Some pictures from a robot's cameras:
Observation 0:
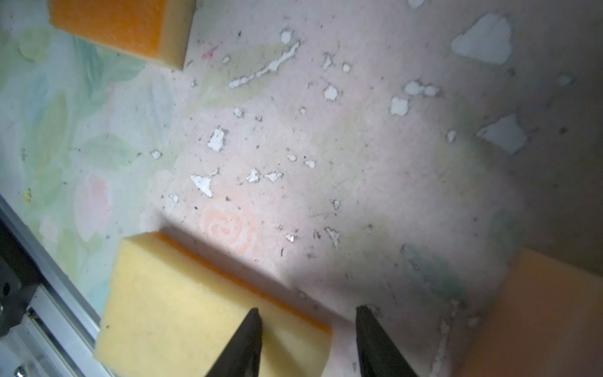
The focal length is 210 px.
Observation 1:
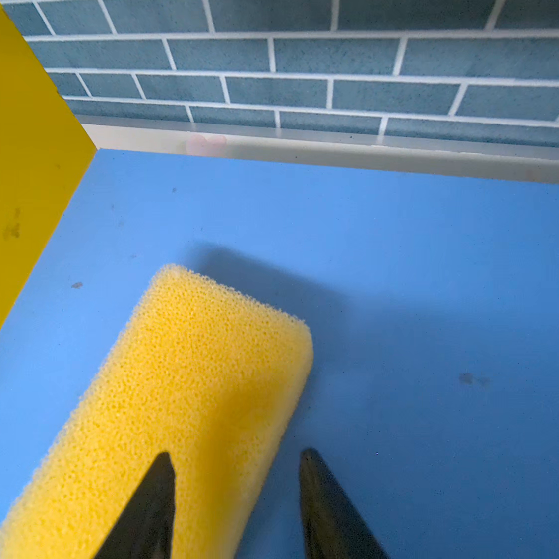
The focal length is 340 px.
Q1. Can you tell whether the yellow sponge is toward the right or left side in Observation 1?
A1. Left.

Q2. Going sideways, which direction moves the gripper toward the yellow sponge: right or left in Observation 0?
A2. Left.

